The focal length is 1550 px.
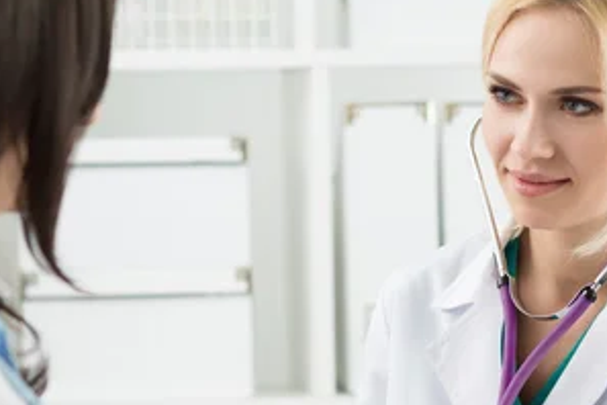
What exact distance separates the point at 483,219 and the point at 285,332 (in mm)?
518

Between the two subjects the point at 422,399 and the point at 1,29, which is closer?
the point at 1,29

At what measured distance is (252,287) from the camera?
2598 mm

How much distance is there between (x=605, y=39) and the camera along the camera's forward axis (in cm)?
162

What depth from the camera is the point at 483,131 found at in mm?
1784

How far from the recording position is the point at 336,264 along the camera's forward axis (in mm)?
2593

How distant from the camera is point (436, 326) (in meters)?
1.76

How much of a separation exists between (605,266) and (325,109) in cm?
90

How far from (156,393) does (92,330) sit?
0.14 meters

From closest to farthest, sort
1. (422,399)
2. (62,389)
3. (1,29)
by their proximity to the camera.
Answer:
(1,29) → (422,399) → (62,389)

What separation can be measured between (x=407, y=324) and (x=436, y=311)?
0.04 meters

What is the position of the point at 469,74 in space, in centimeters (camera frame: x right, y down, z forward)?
(31, -24, 294)

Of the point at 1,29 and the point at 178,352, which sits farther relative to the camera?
the point at 178,352

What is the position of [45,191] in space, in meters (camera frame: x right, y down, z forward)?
(-0.16, -0.01, 0.99)

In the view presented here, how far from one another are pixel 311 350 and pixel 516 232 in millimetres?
764

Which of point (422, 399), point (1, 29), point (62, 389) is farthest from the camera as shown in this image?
point (62, 389)

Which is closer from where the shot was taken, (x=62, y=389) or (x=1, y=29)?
(x=1, y=29)

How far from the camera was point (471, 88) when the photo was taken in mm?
2938

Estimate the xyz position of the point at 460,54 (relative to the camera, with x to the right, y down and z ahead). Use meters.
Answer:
(0.25, -0.24, 2.52)

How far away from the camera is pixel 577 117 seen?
166cm

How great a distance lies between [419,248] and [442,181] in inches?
4.6

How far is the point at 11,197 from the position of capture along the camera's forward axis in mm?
999

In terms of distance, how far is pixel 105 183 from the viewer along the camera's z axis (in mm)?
2475
